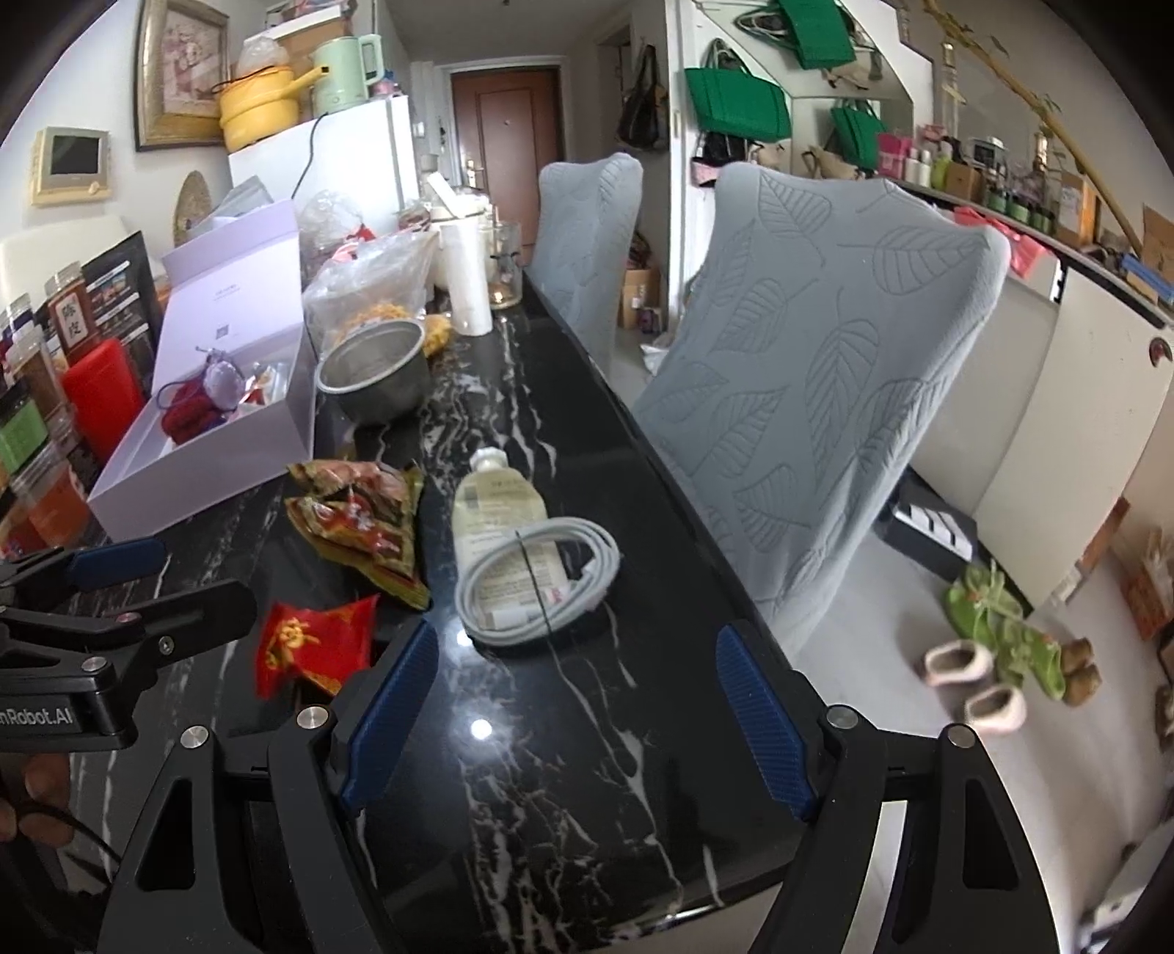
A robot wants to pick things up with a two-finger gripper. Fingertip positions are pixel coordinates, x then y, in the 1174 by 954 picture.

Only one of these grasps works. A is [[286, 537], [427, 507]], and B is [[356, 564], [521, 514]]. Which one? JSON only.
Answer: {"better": "A", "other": "finger_hits_object"}

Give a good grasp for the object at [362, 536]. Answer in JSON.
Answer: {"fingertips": [[292, 530], [424, 511]]}

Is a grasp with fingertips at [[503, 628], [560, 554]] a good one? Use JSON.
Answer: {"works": false, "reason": "too_narrow"}

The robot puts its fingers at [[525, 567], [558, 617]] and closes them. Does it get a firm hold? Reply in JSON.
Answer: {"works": false, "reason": "too_narrow"}

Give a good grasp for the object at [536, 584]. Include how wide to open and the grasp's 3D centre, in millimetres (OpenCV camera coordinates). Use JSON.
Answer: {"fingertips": [[449, 627], [622, 552]], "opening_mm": 90, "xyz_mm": [-17, 40, 206]}

